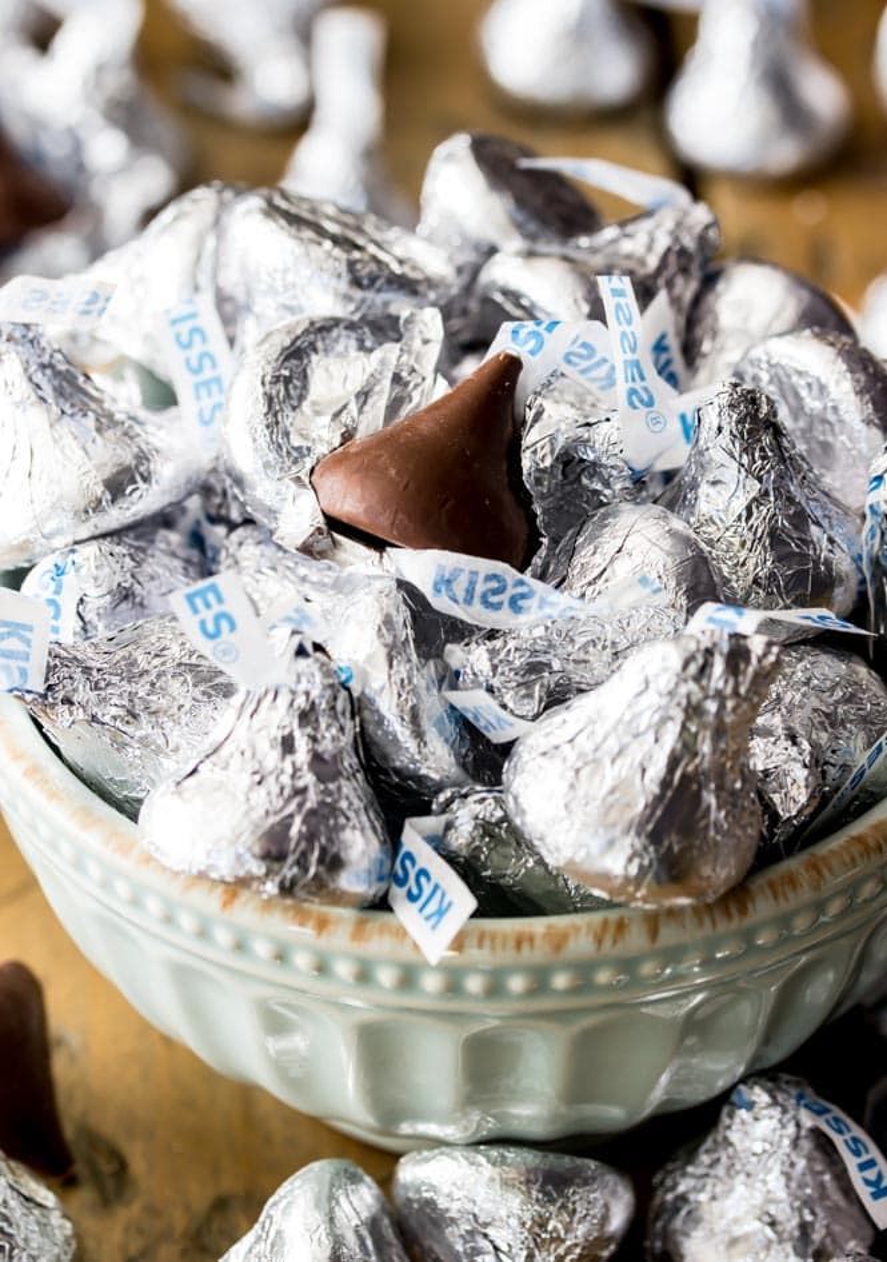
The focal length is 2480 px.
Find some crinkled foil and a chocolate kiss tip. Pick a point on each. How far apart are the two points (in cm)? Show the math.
Crinkled foil: at (650, 774), depth ≈ 20.9 cm
Chocolate kiss tip: at (439, 474), depth ≈ 22.9 cm
Difference in the image plane ≈ 3.2 cm
Depth difference = 22.9 - 20.9 = 2.0 cm
Total distance = sqrt(difference in the image plane^2 + depth difference^2) = sqrt(3.2^2 + 2.0^2) = 3.8 cm
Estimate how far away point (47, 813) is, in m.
0.23
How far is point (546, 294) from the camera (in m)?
0.26
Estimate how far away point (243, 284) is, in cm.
27.1
